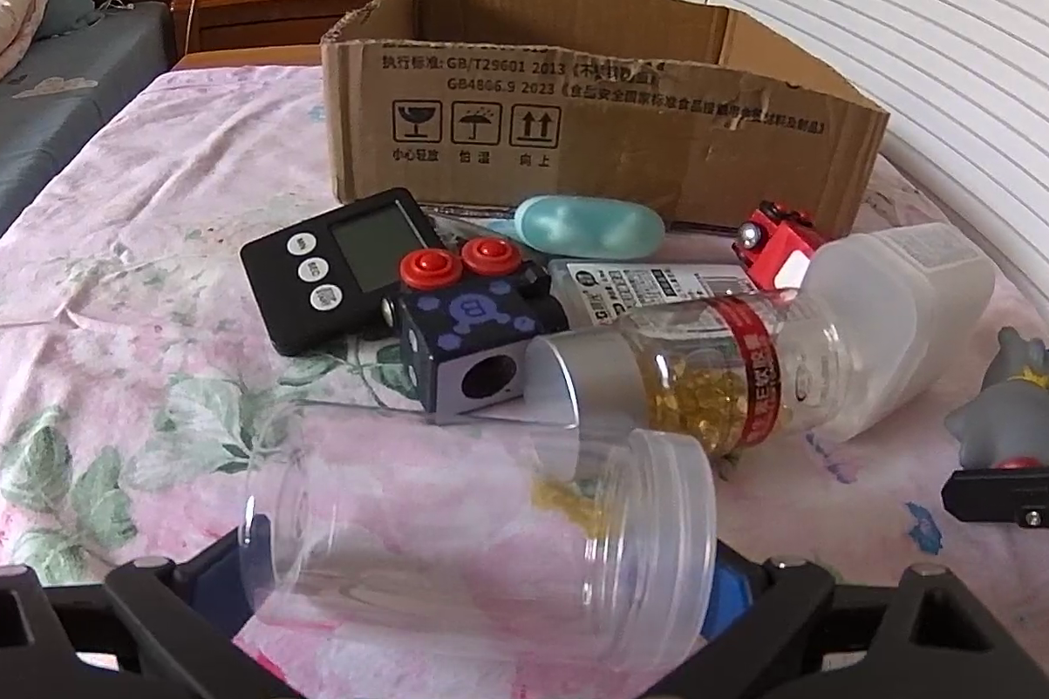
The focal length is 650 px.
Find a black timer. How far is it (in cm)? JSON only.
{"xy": [323, 274], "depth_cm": 22.0}
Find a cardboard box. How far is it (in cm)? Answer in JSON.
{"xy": [463, 90], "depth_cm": 24.4}
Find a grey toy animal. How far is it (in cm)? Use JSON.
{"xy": [1015, 420], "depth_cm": 15.7}
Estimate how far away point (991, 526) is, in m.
0.168
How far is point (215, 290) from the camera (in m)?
0.236
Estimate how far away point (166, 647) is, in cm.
7.0
